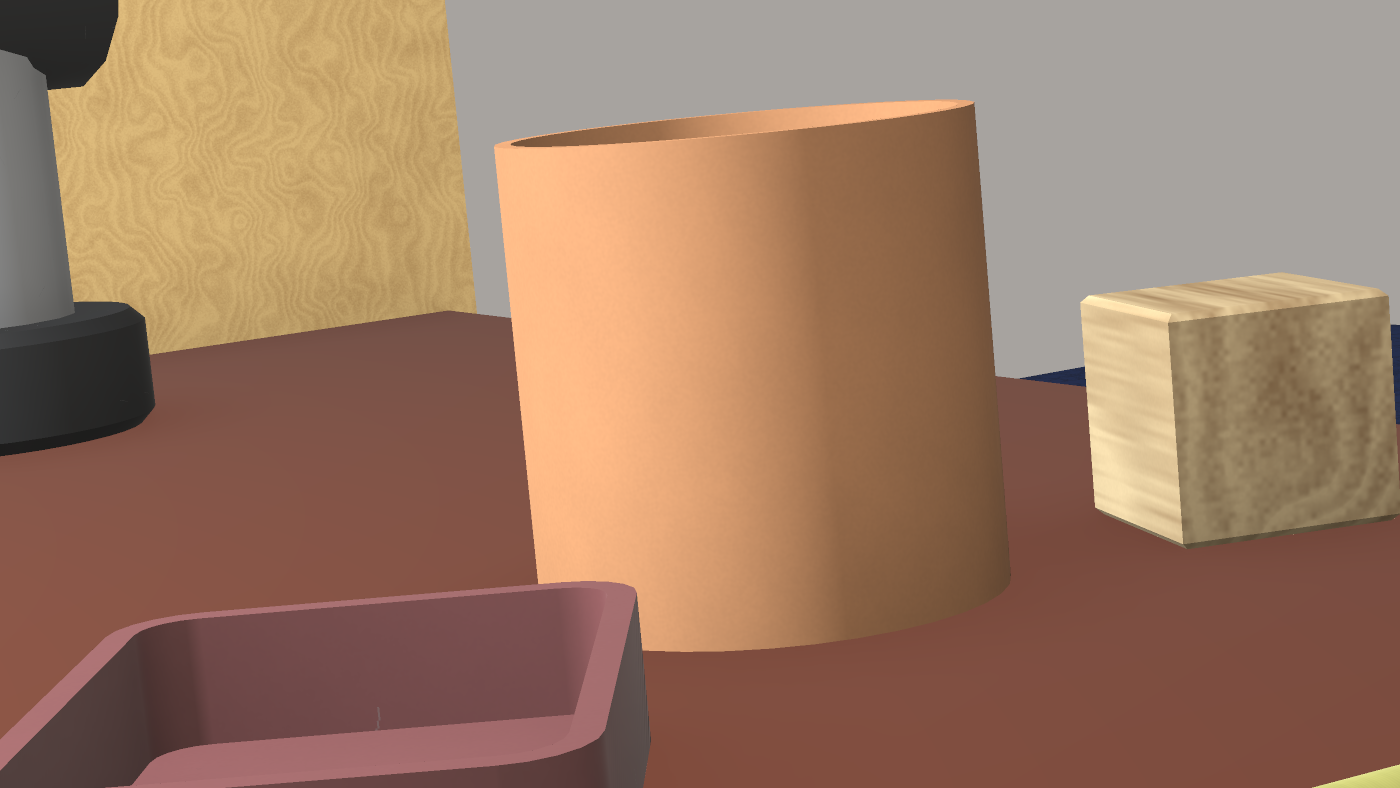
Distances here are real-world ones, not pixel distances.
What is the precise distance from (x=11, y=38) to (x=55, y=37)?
15mm

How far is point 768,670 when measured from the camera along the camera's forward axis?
1.547ft

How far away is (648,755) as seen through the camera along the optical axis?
0.425 metres

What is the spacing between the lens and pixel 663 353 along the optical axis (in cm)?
48.3

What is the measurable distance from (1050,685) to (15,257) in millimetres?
464

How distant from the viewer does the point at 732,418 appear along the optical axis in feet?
1.580

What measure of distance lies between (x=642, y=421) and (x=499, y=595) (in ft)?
0.190

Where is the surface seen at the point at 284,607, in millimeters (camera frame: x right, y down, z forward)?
(-65, 34, 444)

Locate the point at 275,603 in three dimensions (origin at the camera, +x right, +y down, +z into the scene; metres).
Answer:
(-0.085, 0.042, 0.565)

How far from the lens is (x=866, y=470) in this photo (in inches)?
19.14

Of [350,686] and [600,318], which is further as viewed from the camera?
[600,318]

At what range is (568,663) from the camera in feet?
1.446

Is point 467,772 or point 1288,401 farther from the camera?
point 1288,401

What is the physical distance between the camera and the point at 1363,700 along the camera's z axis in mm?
420

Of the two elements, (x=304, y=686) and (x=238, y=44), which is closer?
(x=304, y=686)

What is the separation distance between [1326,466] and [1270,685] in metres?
0.116

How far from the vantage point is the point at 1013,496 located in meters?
0.606
